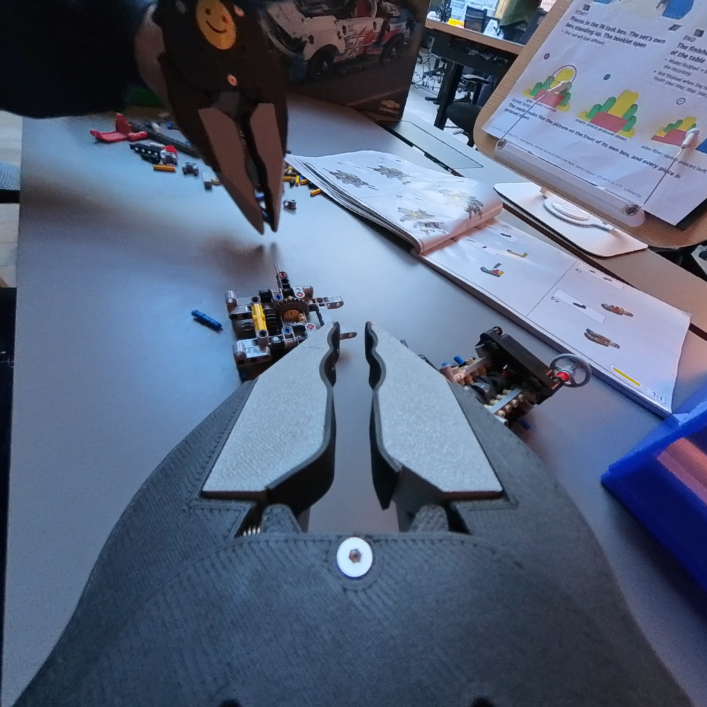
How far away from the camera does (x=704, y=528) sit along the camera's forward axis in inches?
5.67

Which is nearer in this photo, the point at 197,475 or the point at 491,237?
the point at 197,475

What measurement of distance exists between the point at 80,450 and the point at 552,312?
0.389 metres

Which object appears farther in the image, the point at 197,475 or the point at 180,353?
the point at 180,353

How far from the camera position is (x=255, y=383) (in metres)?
0.095

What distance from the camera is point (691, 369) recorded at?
11.52 inches

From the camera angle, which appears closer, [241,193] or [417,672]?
[417,672]

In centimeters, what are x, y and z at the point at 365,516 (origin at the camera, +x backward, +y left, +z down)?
(-16.0, -0.7, 8.8)

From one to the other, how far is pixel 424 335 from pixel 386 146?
1.614 feet

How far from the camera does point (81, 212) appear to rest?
28.0 centimetres

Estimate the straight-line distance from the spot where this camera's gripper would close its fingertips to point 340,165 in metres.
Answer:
0.408

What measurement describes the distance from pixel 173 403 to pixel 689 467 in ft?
1.176

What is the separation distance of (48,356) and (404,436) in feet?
0.758

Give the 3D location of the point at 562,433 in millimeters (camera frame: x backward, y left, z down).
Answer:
(-217, -153, 59)

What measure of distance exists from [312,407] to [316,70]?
2.815ft

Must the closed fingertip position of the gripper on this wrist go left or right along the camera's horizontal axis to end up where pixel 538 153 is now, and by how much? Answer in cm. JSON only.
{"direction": "right", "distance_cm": 25.1}

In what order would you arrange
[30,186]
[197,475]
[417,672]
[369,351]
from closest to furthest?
[417,672] < [197,475] < [369,351] < [30,186]

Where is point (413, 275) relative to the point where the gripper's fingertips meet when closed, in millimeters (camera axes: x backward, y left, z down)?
(-158, -64, -67)

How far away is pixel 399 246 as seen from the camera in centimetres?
34.5

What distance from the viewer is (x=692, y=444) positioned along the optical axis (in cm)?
23.0

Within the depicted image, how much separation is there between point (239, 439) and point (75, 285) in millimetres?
244

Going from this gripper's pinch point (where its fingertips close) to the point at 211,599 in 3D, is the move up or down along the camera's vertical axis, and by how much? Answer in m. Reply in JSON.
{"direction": "down", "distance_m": 0.051}

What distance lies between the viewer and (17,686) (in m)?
0.105

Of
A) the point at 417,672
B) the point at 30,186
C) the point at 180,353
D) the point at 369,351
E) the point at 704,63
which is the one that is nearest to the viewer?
the point at 417,672

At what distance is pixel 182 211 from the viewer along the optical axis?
31.1 centimetres

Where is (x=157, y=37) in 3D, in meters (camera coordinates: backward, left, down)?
(-0.227, 0.149, -0.241)

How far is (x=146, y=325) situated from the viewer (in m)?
0.213
